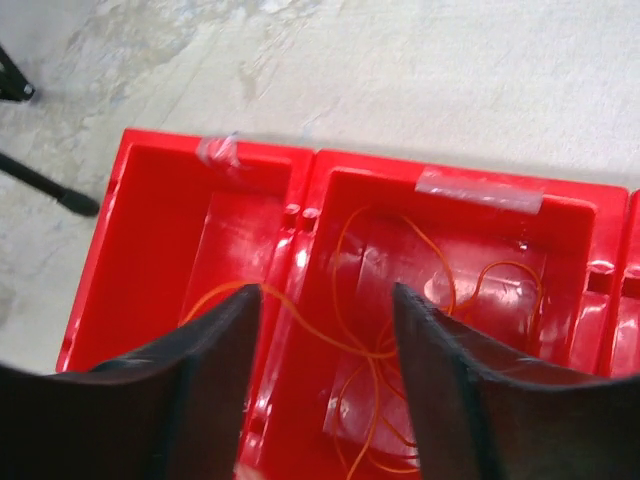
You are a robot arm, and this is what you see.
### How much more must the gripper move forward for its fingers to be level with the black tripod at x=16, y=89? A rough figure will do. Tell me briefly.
25 cm from the fingertips.

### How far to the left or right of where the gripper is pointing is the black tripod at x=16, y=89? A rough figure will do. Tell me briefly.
28 cm left.

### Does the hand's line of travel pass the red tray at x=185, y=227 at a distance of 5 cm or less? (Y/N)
N

